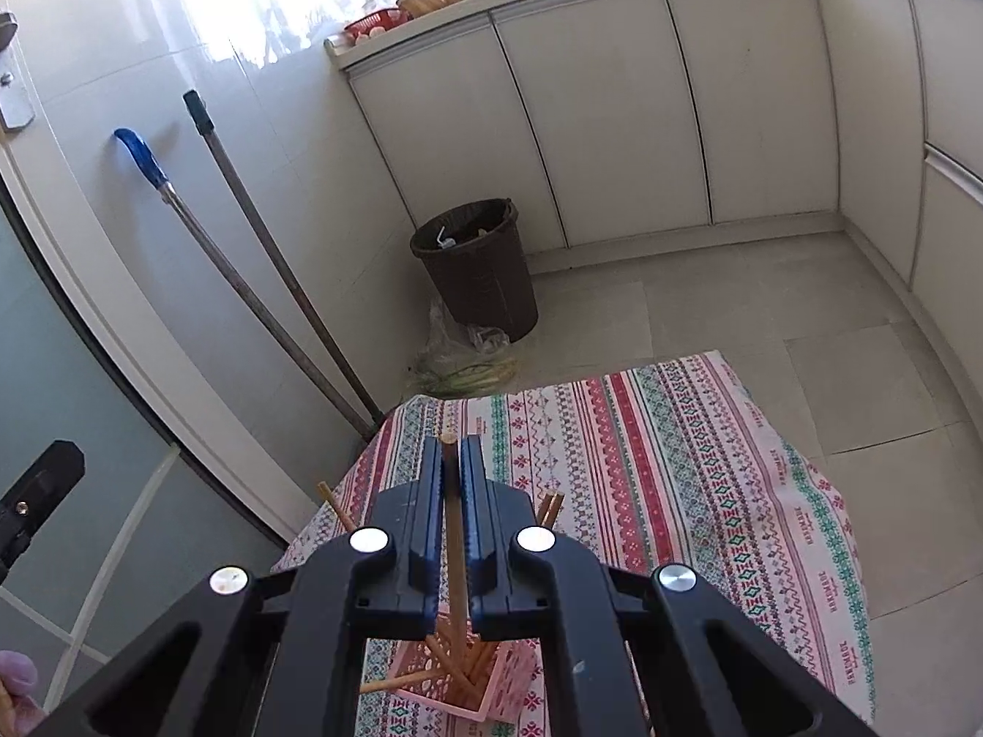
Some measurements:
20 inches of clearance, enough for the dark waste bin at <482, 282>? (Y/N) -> Y
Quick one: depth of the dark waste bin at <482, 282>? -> 99.2 centimeters
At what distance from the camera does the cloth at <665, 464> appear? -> 40.5 centimeters
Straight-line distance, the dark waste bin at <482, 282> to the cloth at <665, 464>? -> 65.6 centimeters
